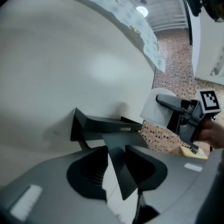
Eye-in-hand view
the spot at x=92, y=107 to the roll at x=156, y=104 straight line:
7.2 inches
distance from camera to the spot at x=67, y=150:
7.2 inches
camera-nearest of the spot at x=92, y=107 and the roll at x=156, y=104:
The roll at x=156, y=104
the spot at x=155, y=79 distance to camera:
79.0 inches
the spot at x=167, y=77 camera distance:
67.1 inches
